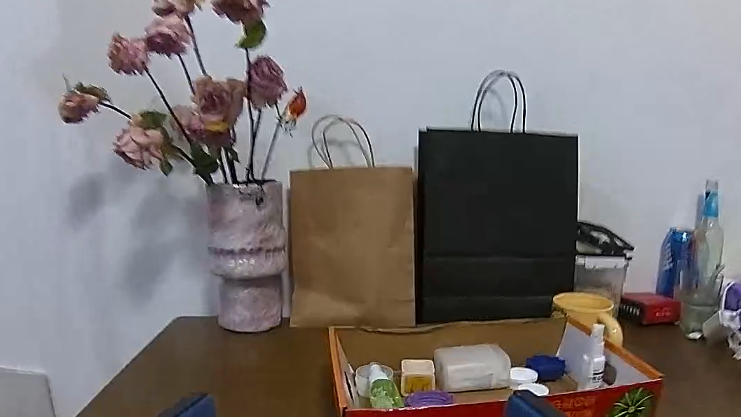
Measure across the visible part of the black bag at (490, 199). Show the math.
True span ~ 26.9 cm
Opposite edges: (413, 199), (578, 199)
Apparent span = 578 - 413 = 165 px
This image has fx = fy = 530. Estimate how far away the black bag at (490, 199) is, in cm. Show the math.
Depth = focal length * true span / apparent span = 530 * 26.9 / 165 = 86.4 cm
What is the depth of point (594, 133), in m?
0.883
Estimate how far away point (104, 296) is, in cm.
95.3
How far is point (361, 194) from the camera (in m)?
0.853
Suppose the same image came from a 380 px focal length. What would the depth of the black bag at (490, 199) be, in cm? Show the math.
Depth = focal length * true span / apparent span = 380 * 26.9 / 165 = 62.0 cm
